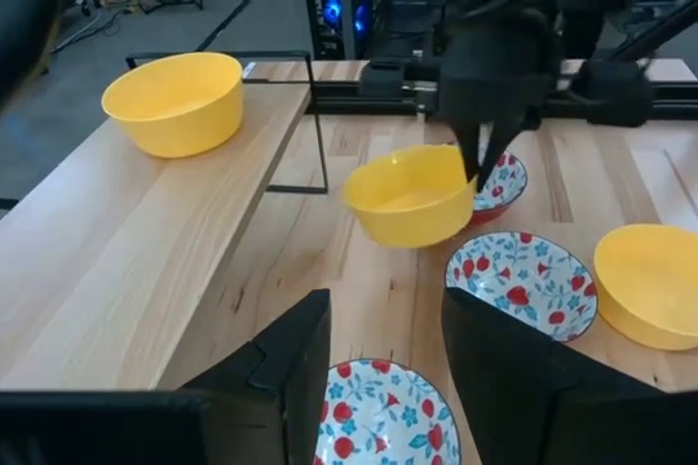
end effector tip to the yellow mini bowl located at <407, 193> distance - 31.6 centimeters
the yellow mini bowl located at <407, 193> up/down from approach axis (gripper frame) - down 4.6 centimeters
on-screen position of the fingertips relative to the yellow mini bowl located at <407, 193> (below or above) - below
